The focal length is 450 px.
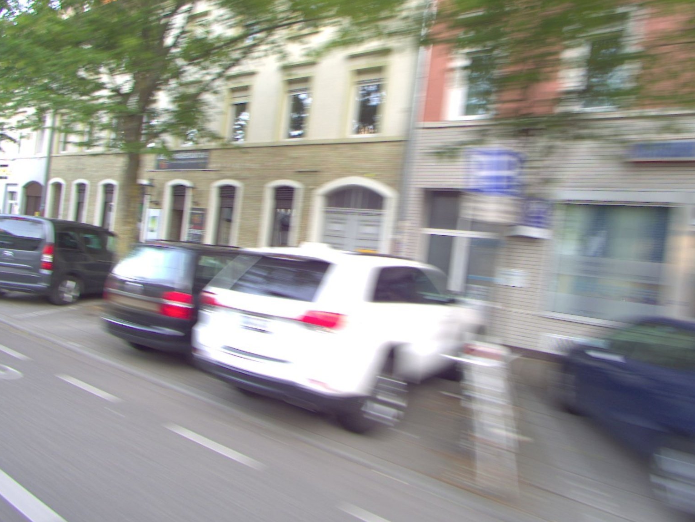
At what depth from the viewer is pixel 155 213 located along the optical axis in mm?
16975

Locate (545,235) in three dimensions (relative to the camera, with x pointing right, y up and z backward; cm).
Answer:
(419, 53, -939)

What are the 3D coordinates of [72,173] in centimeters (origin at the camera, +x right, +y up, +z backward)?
(-1228, 375, -2057)

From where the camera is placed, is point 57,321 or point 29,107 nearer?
point 57,321

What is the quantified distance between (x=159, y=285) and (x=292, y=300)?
8.50ft

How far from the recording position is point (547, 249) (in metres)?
9.37

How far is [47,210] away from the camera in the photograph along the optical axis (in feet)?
71.1

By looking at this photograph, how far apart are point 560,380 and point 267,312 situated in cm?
420

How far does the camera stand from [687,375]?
11.6ft

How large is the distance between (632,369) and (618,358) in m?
0.30

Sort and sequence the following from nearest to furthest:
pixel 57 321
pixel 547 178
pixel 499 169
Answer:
pixel 499 169 → pixel 547 178 → pixel 57 321

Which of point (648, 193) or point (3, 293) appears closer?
point (648, 193)

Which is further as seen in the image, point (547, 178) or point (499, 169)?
point (547, 178)

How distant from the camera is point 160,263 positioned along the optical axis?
6.93 meters

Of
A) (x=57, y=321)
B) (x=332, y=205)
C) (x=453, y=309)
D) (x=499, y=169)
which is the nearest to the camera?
(x=499, y=169)

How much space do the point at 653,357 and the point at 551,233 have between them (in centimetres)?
557

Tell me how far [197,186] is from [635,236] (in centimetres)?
1315

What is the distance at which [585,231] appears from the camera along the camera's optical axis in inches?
360

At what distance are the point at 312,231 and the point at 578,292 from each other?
23.1 ft

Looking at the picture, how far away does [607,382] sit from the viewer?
4.54 m

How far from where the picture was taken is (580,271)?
9047 mm

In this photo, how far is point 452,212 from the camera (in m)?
13.3

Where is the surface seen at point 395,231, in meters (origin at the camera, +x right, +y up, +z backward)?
(1.22, 0.70, -11.26)
